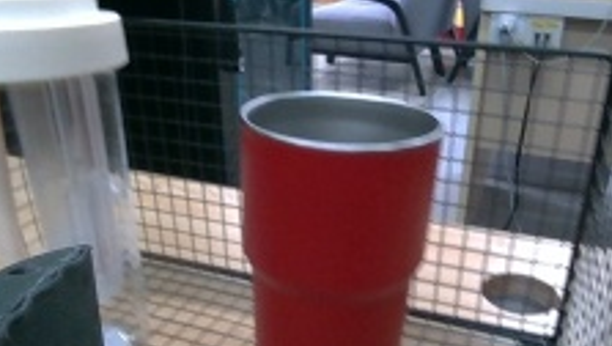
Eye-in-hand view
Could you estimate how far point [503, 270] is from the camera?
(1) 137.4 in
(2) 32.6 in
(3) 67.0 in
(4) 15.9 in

(4) 15.9 in

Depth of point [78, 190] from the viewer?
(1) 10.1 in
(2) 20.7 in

(1) 10.1 in

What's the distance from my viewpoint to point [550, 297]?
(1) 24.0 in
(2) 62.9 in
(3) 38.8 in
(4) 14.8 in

(4) 14.8 in

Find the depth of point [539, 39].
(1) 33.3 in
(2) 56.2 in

(2) 56.2 in

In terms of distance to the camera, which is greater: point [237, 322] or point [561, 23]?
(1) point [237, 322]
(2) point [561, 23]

(2) point [561, 23]

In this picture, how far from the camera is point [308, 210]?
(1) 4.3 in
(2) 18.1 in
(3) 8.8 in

(3) 8.8 in

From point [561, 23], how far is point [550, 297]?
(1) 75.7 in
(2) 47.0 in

(2) 47.0 in

